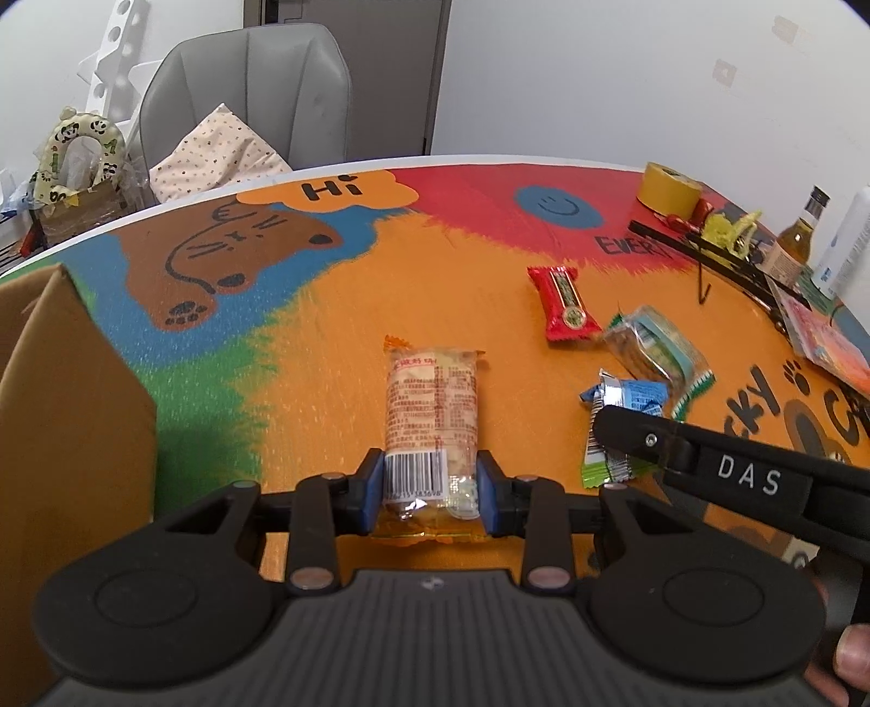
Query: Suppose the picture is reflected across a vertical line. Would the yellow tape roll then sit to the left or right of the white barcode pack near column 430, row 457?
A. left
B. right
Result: A
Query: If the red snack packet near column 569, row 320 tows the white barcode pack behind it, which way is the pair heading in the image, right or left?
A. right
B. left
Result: A
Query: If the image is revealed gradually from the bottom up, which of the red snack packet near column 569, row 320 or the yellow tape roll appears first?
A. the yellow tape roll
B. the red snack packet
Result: B
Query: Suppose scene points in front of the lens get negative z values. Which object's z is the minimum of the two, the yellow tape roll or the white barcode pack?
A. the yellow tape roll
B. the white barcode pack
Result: A
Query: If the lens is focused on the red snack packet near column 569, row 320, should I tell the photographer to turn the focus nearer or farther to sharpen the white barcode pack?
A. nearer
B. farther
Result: A
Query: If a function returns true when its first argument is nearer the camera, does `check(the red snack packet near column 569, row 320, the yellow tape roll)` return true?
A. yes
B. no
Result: A
